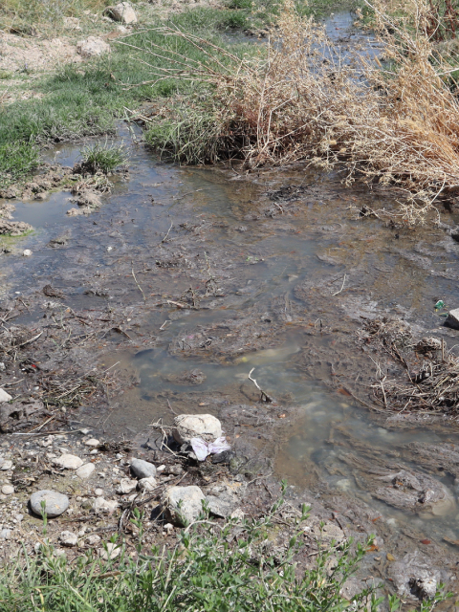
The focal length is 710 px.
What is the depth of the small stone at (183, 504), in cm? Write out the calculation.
Edges: (163, 503), (203, 503)
True size ~ 16.2 cm
Size in pixels = 203 - 163 = 40 px
Depth = focal length * true size / size in pixels = 710 * 16.2 / 40 = 287.6 cm
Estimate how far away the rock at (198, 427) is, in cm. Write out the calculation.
Edges: (174, 429), (221, 426)
True size ~ 21.8 cm
Size in pixels = sqrt((221 - 174)**2 + (429 - 426)**2) = 47 px
Depth = focal length * true size / size in pixels = 710 * 21.8 / 47 = 329.3 cm
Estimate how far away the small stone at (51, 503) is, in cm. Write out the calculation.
Edges: (28, 503), (69, 503)
True size ~ 16.6 cm
Size in pixels = 69 - 28 = 41 px
Depth = focal length * true size / size in pixels = 710 * 16.6 / 41 = 287.5 cm
